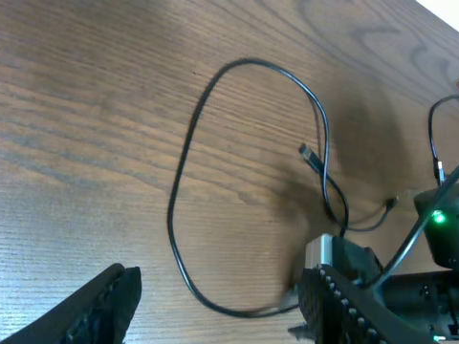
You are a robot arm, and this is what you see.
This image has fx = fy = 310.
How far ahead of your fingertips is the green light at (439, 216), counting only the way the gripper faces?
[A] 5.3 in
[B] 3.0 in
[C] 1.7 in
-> [A] 5.3 in
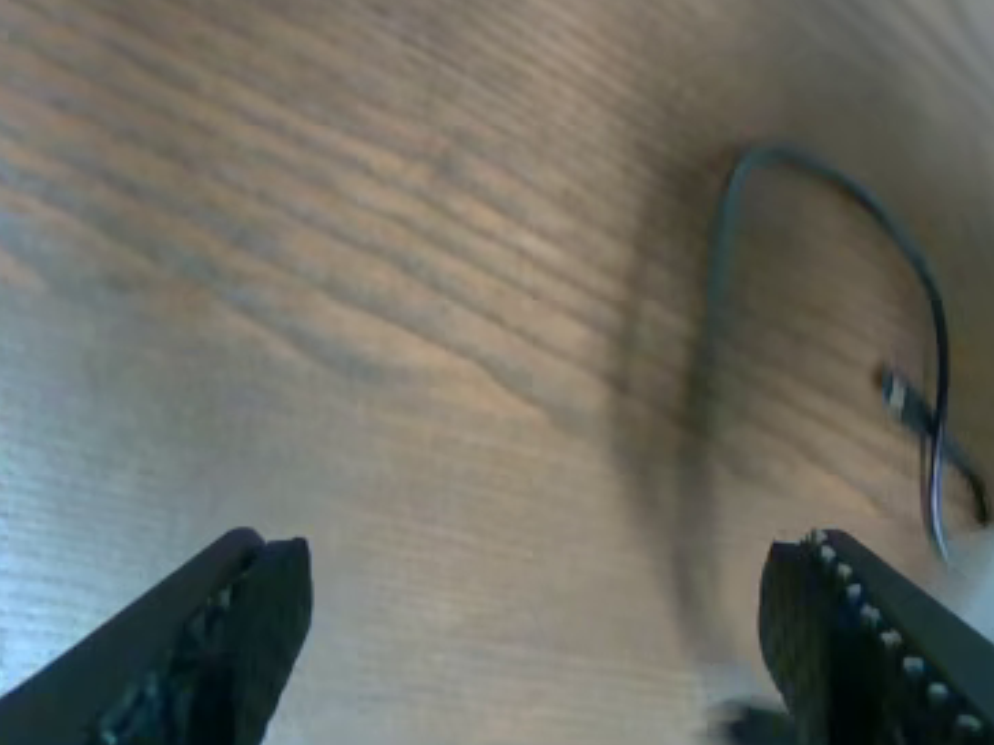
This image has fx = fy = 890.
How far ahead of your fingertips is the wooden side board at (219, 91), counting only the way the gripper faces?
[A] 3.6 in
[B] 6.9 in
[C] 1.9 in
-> [B] 6.9 in
